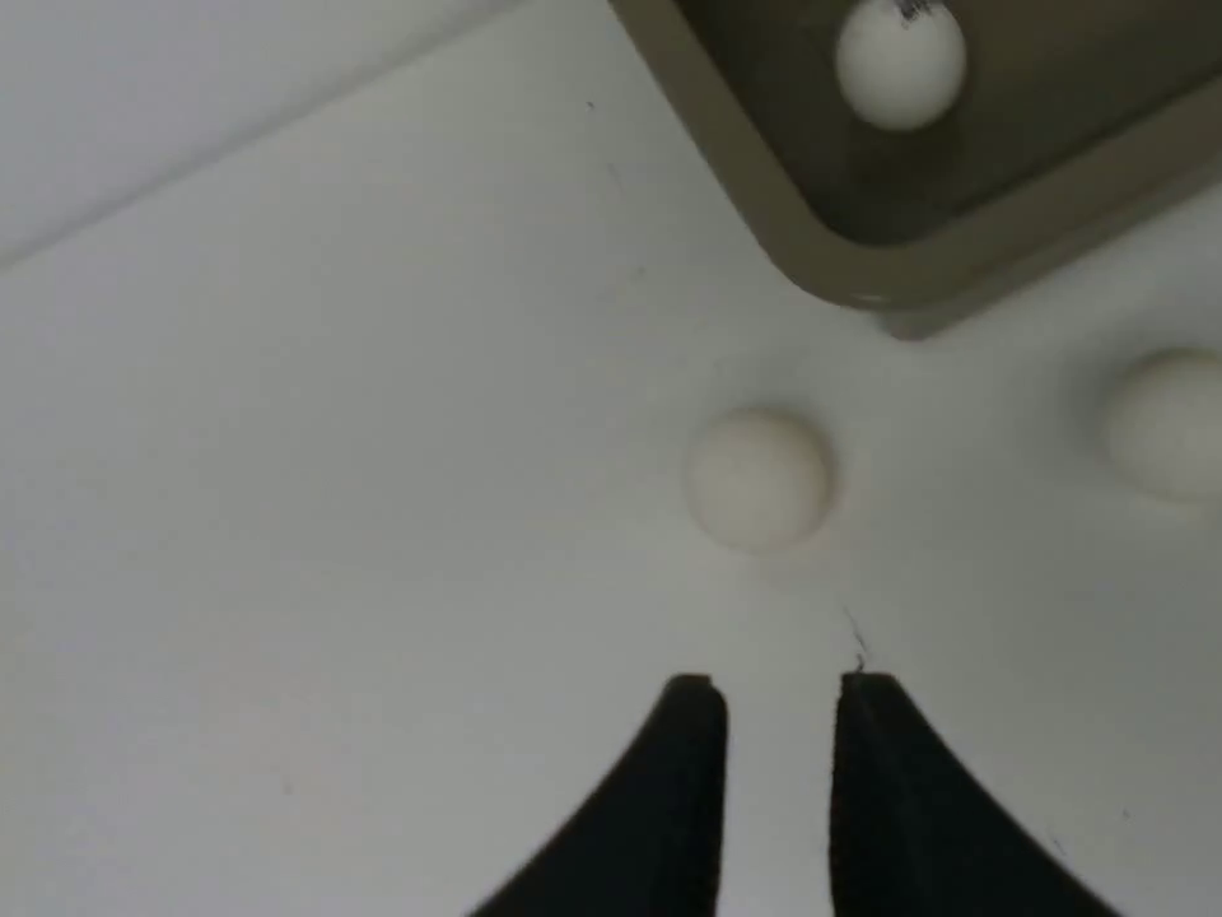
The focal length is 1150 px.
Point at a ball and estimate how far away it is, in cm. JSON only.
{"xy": [756, 462], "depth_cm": 31.8}
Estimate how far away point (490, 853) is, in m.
0.312
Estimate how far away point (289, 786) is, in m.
0.328
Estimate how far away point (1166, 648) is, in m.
0.308
